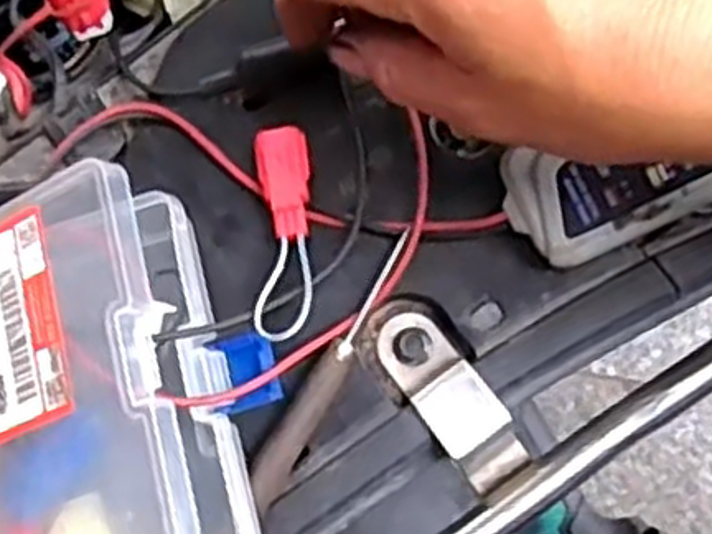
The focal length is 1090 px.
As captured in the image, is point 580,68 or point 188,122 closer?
point 580,68

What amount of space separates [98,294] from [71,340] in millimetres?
18

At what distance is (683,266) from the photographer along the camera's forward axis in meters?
0.368

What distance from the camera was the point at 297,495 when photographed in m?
0.375

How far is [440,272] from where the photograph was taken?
1.257 feet

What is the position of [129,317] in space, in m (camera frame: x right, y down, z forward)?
(-0.068, 0.015, 0.326)

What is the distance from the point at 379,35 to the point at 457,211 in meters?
0.099

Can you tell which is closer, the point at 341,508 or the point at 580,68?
the point at 580,68

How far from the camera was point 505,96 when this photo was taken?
11.26 inches

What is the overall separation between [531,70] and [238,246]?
0.153m

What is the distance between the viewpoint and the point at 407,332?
1.272ft

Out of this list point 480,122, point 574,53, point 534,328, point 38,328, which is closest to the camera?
point 574,53

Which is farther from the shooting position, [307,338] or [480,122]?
[307,338]

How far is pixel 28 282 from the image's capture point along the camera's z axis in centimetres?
34.5

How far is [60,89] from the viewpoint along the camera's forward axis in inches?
16.64

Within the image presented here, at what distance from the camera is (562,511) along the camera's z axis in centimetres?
63.4

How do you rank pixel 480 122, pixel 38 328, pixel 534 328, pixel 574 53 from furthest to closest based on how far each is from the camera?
pixel 534 328, pixel 38 328, pixel 480 122, pixel 574 53

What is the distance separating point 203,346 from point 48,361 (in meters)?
0.055

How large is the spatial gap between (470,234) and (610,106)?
0.384 feet

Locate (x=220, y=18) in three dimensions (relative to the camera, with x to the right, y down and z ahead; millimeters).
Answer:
(-51, -93, 408)

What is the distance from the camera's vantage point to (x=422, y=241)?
383 millimetres

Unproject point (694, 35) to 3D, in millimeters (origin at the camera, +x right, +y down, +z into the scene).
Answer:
(80, -55, 262)

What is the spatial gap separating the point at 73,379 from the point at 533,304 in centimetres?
15.6
